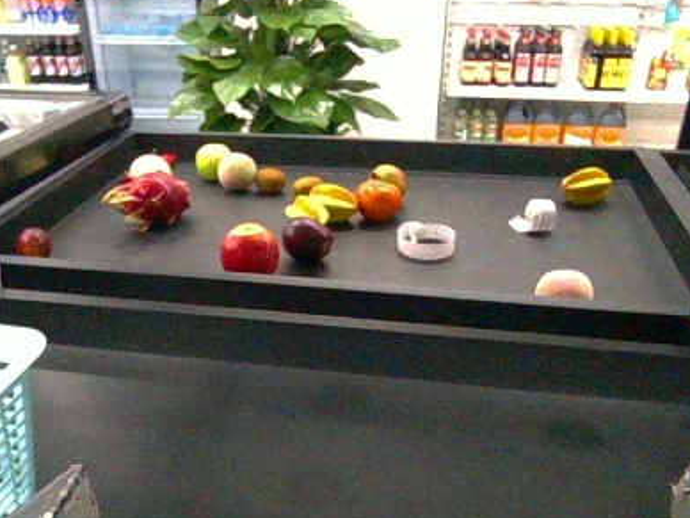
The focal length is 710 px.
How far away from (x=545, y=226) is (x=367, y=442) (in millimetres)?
641

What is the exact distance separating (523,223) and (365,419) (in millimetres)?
607

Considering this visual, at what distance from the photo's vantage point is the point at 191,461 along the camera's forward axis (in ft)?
2.398

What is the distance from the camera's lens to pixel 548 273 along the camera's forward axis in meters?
1.032

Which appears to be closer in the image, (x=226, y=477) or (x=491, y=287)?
(x=226, y=477)

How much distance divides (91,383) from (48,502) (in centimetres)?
83.0

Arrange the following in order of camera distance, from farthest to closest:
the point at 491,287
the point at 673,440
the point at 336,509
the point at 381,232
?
the point at 381,232 > the point at 491,287 > the point at 673,440 > the point at 336,509

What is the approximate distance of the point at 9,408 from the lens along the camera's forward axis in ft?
1.834

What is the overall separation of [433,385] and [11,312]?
22.30 inches

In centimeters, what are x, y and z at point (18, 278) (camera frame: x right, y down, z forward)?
(-47.8, 2.8, 101.4)

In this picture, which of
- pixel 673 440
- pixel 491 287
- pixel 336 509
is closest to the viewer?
pixel 336 509

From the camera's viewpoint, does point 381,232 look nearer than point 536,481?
No

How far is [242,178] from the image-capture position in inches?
57.15

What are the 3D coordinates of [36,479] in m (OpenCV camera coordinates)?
(-0.321, 0.229, 0.703)

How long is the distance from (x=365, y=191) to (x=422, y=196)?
0.143 m

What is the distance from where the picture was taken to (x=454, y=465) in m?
0.732

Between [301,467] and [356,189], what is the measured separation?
2.654 ft

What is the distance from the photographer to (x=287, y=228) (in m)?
1.166

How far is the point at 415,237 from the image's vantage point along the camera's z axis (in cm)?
121.1

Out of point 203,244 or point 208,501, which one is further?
point 203,244

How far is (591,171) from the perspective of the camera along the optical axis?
1385 mm

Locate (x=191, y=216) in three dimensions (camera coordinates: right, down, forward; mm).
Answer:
(-289, -79, 1328)

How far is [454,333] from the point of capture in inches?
33.50
